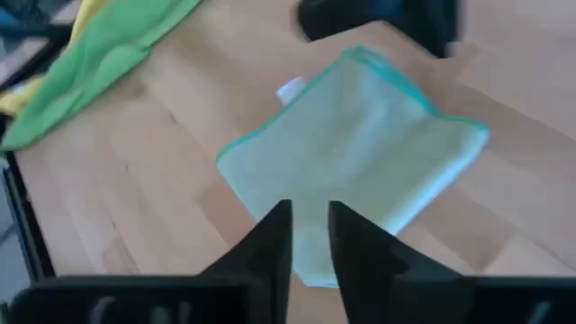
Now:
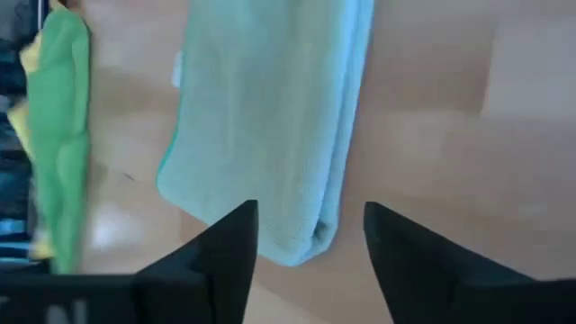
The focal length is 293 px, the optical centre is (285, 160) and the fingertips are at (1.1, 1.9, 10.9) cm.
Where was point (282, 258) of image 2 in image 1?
[305, 278]
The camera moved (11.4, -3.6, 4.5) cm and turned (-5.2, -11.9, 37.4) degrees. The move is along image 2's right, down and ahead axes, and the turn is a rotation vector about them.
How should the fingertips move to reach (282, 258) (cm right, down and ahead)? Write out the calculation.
Same point in image 1: (305, 278)
Lens distortion: small
Corrected for the turn = (305, 278) rotated by (5.2, 11.9, -37.4) degrees = (425, 199)
Parallax in x = 425 − 282 = 143 px
Pixels from centre = 425 − 285 = 140 px
Depth = (focal length × move right − pixels from centre × move ahead) / parallax = (293 × 11.4 − 140 × 4.5) / 143 = (3340.2 − 630) / 143 = 2710.2 / 143 = 19.0 cm
Right of the camera = (x − centre x) × depth / focal length = (282 − 285) × 19.0 / 293 = -0.2 cm
Down from the camera = (y − centre y) × depth / focal length = (258 − 160) × 19.0 / 293 = 6.4 cm
From the fingertips = (right, down, depth) − fingertips = (-0.2, 6.4, 19.0) − (1.1, 1.9, 10.9) = (-1.3, 4.5, 8.1) cm
If I closed now, would that point be between the fingertips? no
